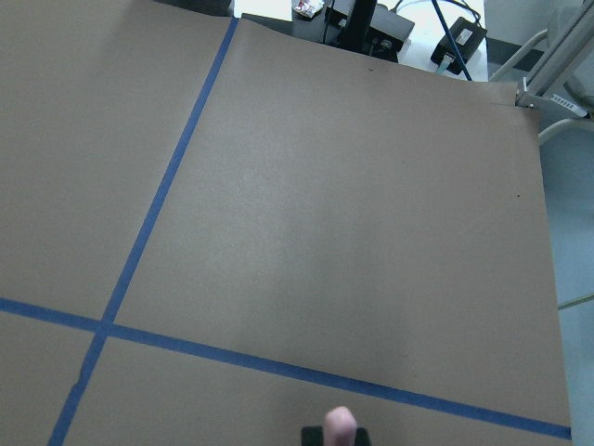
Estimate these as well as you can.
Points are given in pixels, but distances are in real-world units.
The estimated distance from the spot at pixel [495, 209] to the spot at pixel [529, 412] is 202 mm.
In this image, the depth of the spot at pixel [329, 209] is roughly 433 mm.
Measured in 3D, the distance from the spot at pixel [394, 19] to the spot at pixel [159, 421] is 667 mm.
